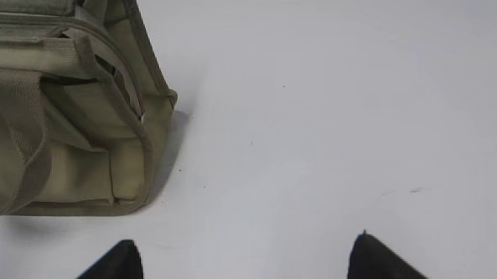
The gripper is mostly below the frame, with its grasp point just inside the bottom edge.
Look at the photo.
1. What's the forward offset of the zipper from the fingertips along the tool axis?
A. 7.2 inches
B. 15.2 inches
C. 1.6 inches
D. 3.4 inches
A
2. Looking at the wrist feed, should the fingers be moved up or down to point at the zipper?
A. up
B. down
A
3. Which way to the zipper from the tool tip, left or right?
A. left
B. right
A
